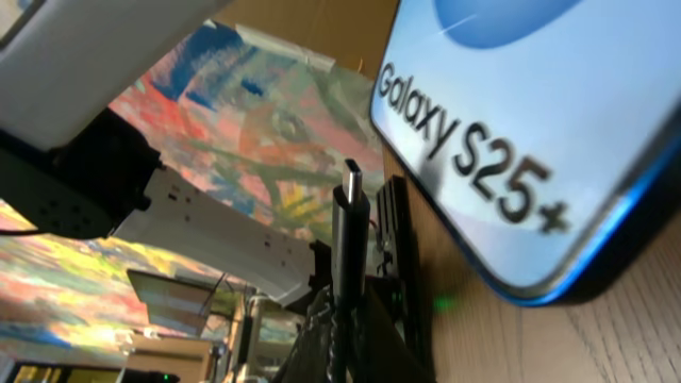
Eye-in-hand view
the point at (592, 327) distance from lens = 0.25 m
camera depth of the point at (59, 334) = 3.23 m
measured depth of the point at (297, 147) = 1.07 m
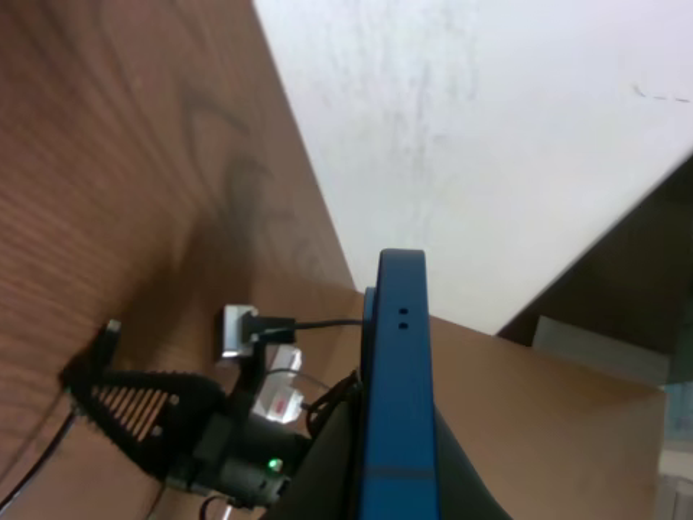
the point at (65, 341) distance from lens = 0.31 m
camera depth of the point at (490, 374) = 1.06 m
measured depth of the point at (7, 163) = 0.23 m
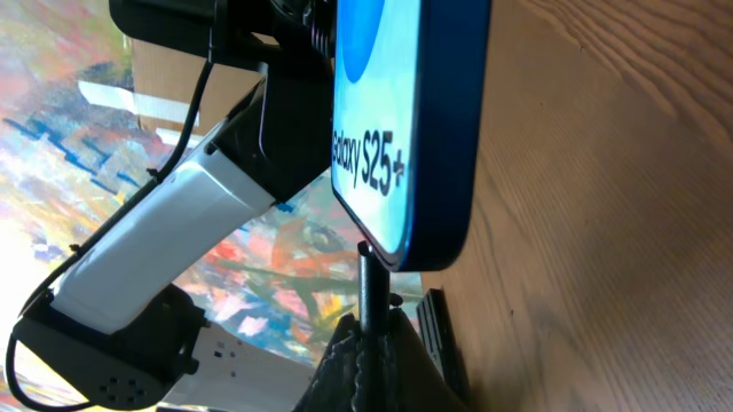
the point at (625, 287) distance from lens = 0.30 m
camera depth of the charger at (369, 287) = 0.09 m
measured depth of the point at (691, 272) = 0.26 m
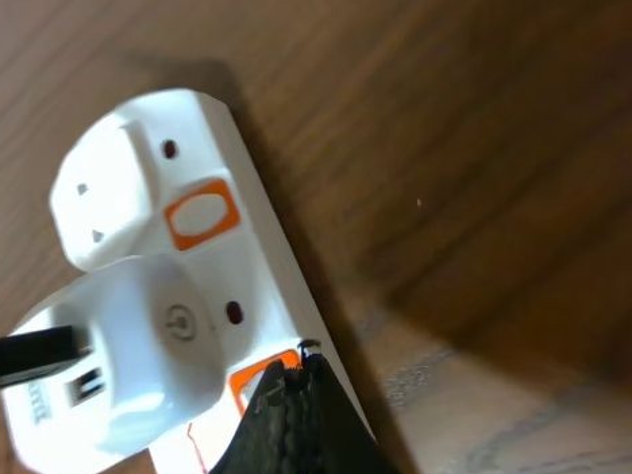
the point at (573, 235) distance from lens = 0.11 m
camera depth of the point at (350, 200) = 0.13 m
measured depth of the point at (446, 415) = 0.12 m
